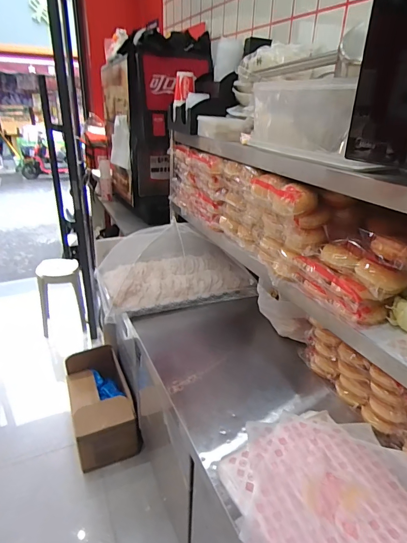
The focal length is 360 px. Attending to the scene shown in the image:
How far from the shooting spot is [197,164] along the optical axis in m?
1.177

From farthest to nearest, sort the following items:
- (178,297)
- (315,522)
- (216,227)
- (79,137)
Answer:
(79,137) → (178,297) → (216,227) → (315,522)

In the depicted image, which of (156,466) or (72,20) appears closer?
(156,466)

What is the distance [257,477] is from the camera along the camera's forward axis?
2.333 ft

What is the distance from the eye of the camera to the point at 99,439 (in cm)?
145.4

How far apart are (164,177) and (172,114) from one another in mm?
483

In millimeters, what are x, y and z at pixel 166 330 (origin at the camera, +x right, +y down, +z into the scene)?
(-128, 208, 1253)

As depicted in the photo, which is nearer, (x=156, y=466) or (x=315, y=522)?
(x=315, y=522)

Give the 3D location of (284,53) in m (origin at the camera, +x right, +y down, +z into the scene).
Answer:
(0.224, -0.603, 0.986)

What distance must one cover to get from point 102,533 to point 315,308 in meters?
1.277

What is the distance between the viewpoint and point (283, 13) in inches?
44.93

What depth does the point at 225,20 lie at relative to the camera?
1.432 meters

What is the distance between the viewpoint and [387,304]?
2.321 feet

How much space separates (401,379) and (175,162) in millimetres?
1076

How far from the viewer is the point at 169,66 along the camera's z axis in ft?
4.769

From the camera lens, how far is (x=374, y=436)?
801 mm

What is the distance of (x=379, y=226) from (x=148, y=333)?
79.4 centimetres

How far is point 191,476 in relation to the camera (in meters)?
0.916

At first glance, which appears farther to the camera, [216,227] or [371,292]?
[216,227]

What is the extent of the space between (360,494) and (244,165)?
0.793m

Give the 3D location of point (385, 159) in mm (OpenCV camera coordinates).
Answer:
(1173, -718, 2297)

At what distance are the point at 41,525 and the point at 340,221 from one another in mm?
1607

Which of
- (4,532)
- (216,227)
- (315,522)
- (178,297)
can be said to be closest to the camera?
(315,522)
